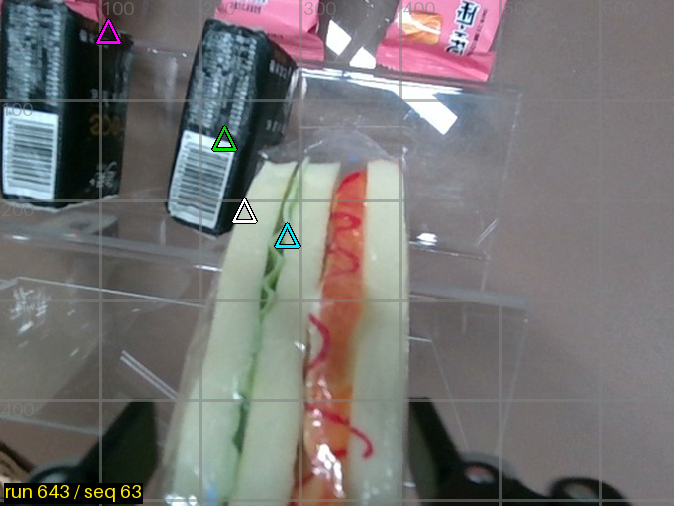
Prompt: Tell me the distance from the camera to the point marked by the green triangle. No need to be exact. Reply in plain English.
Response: It's roughly 17 cm from the lens.

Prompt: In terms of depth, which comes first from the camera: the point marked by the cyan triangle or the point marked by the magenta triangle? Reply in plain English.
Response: It's the point marked by the cyan triangle.

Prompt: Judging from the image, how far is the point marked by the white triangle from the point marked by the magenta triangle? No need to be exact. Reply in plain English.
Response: Just about 10 cm.

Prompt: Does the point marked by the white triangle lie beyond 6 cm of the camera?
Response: Yes.

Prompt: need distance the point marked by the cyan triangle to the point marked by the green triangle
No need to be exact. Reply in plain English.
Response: They're about 5 cm apart.

